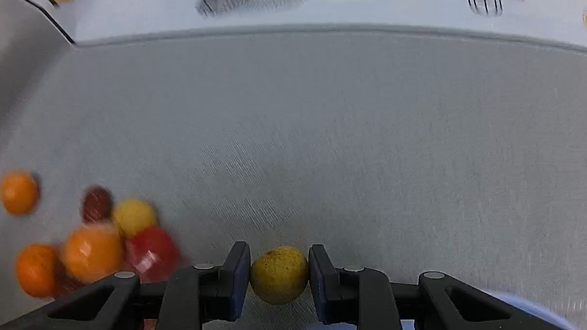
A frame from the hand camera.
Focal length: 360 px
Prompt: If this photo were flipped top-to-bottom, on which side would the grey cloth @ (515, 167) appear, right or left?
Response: Right.

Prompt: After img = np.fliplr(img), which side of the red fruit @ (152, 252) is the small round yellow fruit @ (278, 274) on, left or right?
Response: Left.

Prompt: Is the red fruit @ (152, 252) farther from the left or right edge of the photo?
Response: Right.

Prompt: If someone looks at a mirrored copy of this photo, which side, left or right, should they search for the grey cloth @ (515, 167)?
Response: Left.

